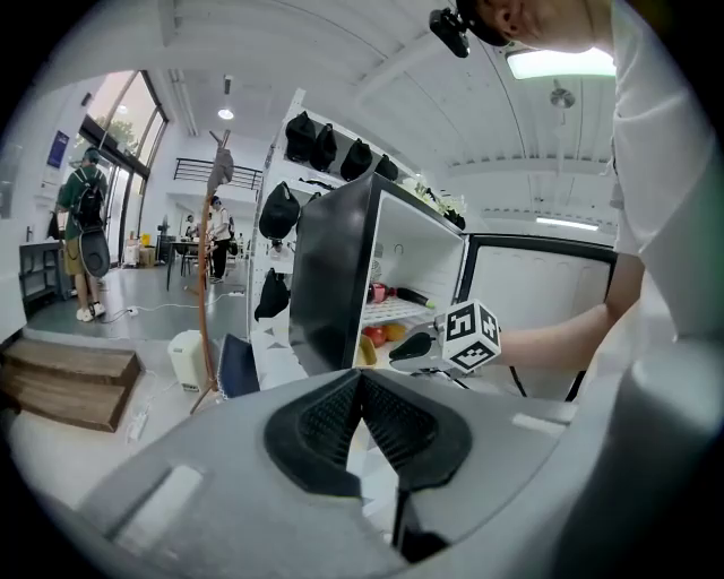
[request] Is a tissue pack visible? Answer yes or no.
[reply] no
